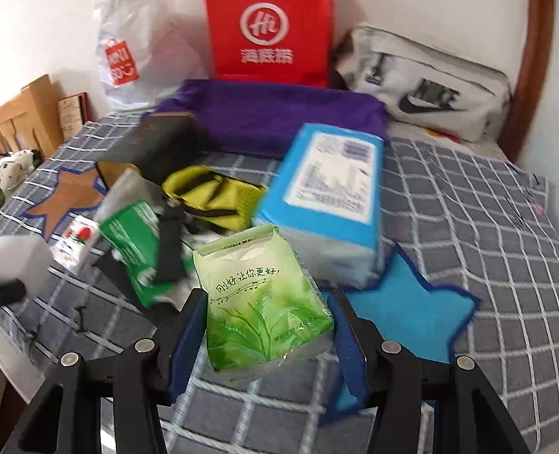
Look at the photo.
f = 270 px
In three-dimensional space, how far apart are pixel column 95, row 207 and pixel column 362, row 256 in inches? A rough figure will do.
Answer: 12in
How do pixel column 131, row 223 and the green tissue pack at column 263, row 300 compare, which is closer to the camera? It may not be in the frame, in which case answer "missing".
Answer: the green tissue pack at column 263, row 300
